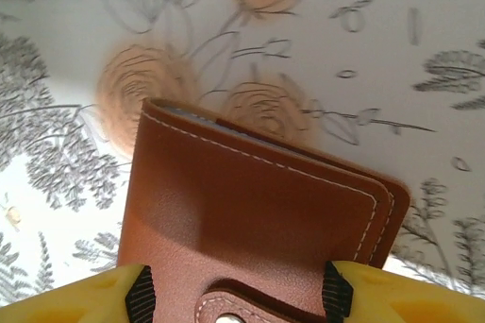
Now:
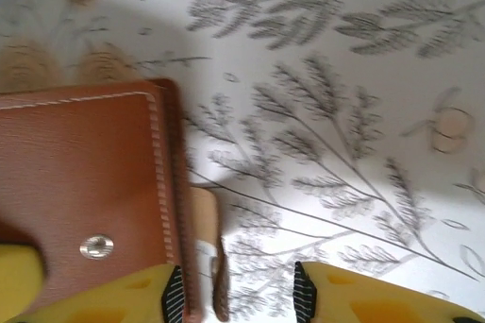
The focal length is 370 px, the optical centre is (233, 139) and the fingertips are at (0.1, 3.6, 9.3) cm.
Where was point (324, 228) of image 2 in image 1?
out of view
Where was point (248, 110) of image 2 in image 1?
[472, 212]
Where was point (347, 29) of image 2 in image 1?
out of view
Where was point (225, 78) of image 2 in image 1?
[452, 164]
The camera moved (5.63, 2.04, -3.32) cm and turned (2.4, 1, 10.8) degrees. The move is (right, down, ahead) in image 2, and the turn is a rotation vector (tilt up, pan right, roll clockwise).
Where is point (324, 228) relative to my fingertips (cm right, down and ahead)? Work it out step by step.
Same point in image 1: out of view, so can't triangulate
Depth by eye ≈ 12.6 cm
Right of the camera = (x - centre x) × depth / focal length = (324 - 233) × 12.6 / 370 = 3.1 cm
Down from the camera = (y - centre y) × depth / focal length = (228 - 139) × 12.6 / 370 = 3.0 cm
Offset = (right, down, depth) - fingertips = (3.1, 3.0, 12.6) - (0.1, 3.6, 9.3) = (3.0, -0.6, 3.3) cm
Between the fingers? no
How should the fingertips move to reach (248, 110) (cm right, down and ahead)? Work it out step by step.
Same point in image 1: (472, 212)
Lens distortion: small
Corrected for the turn = (472, 212) rotated by (-2.4, -1, -10.8) degrees = (475, 182)
Disparity in x = 475 - 248 = 227 px
Pixels from centre = 475 - 233 = 242 px
Depth = (focal length × move right - pixels from centre × move ahead) / disparity = (370 × 5.63 - 242 × (-3.32)) / 227 = (2083.1 - (-803.44)) / 227 = 2886.54 / 227 = 12.7 cm
Right of the camera = (x - centre x) × depth / focal length = (248 - 233) × 12.7 / 370 = 0.5 cm
Down from the camera = (y - centre y) × depth / focal length = (110 - 139) × 12.7 / 370 = -1.0 cm
Offset = (right, down, depth) - fingertips = (0.5, -1.0, 12.7) - (0.1, 3.6, 9.3) = (0.4, -4.6, 3.4) cm
Between the fingers? no
